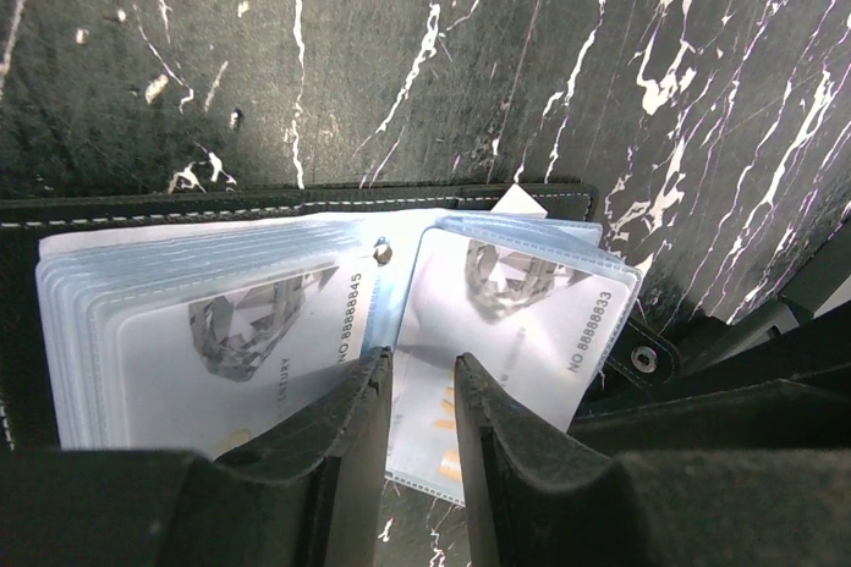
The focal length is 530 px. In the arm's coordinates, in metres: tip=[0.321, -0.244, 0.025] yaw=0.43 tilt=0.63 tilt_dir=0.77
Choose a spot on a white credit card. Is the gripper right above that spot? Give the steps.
White credit card: at (230, 357)
Going straight down, the gripper lands at: (419, 361)
Gap right in the image ≈ -0.048 m
Gap up in the image ≈ 0.034 m
Image right, in the arm's axes = (cos(yaw), sin(yaw)) = (cos(0.43), sin(0.43)) = (0.909, 0.417)
Image up, in the arm's axes = (-sin(yaw), cos(yaw)) = (-0.417, 0.909)
Move = gap right * image right + gap up * image up = -0.048 * (0.909, 0.417) + 0.034 * (-0.417, 0.909) = (-0.058, 0.011) m
New position = tip + move = (0.321, -0.244) + (-0.058, 0.011) = (0.263, -0.233) m
Distance to move = sqrt((-0.058)^2 + 0.011^2) = 0.059 m
Lined up (within 0.02 m)? 0.059 >= 0.02, so no
